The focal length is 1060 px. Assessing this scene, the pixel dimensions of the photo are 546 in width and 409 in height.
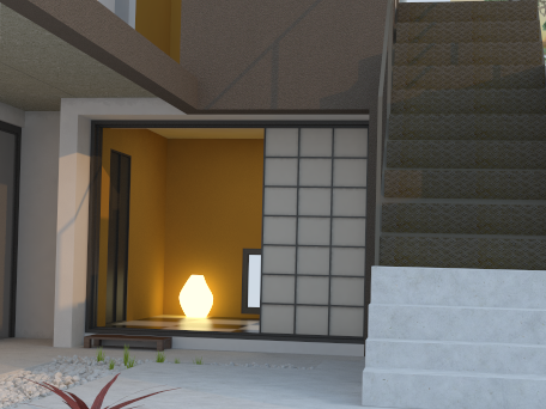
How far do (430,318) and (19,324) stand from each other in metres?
5.33

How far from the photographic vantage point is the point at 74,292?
9196 millimetres

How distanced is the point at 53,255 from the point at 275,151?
2.41m

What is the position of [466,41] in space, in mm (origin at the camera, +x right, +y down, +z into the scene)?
(1527, -1292, 8462)

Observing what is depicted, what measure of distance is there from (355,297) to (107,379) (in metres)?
3.36

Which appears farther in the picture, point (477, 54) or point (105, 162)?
point (105, 162)

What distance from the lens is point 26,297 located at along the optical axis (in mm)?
10054

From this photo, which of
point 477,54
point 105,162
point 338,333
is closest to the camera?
point 477,54

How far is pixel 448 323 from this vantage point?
5896mm

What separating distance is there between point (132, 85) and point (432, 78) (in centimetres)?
238

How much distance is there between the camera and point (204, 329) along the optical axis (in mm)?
9964

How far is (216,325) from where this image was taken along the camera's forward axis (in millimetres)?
10532

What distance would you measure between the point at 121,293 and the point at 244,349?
6.39ft

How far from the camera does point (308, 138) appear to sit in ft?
30.8

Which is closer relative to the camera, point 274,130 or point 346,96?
point 346,96

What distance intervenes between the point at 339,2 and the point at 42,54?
2600mm

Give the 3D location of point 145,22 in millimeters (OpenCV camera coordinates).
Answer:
(-1370, -1957, 11337)

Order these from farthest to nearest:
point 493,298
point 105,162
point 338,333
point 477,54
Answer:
1. point 105,162
2. point 338,333
3. point 477,54
4. point 493,298

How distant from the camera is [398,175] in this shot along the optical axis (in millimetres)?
7023

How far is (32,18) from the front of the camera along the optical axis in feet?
18.0

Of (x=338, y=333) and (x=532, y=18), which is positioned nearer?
(x=532, y=18)

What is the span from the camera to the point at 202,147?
12.3 metres

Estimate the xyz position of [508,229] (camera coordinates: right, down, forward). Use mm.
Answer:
(1462, 154, 6640)
